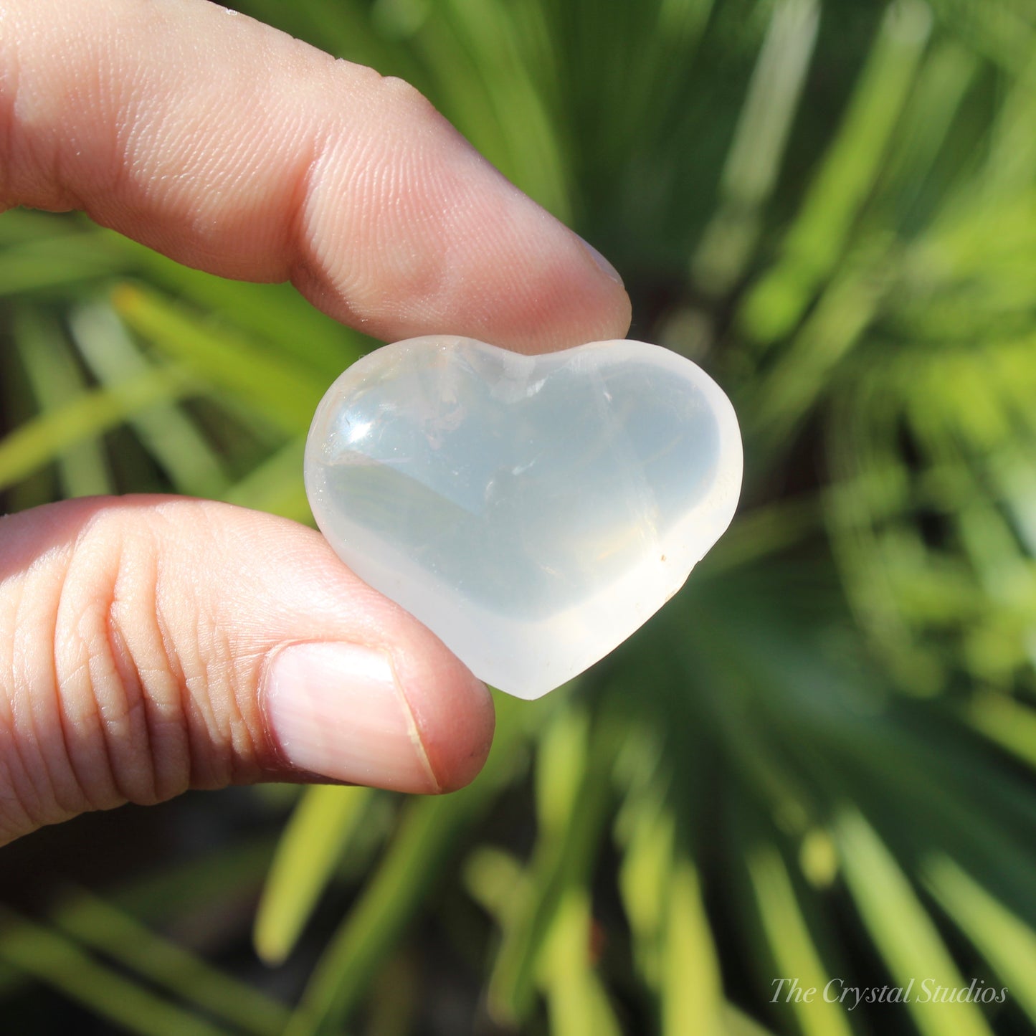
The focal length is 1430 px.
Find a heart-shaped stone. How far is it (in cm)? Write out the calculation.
Location: (523, 494)
Edges: (305, 485), (735, 500)
Size in pixels = sqrt((735 - 305)^2 + (500 - 485)^2) = 430 px
True size: about 3.5 cm
Distance = focal length * true size / size in pixels = 1430 * 3.5 / 430 = 11.6 cm
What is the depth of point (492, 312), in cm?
13.1
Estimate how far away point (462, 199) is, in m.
0.130
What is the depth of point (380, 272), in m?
0.131
